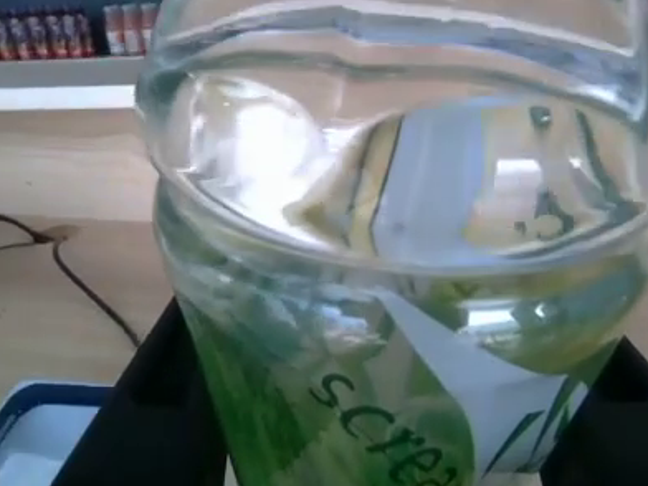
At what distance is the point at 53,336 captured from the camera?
0.40 meters

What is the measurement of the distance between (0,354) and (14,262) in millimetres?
154

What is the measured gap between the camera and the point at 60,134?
535 millimetres

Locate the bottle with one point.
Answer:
[419,295]

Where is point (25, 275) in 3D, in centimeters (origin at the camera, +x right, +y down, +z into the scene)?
(-26.6, 2.9, 48.6)

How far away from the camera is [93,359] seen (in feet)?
1.21

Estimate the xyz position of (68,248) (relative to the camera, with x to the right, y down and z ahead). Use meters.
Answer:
(-0.244, 0.006, 0.521)

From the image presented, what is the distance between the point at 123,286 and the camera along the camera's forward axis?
45.1 centimetres

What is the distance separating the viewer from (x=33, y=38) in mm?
1871

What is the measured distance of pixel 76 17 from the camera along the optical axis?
6.006 feet

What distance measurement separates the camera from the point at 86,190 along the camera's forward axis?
22.09 inches

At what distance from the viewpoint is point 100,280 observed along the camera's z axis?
0.47 meters
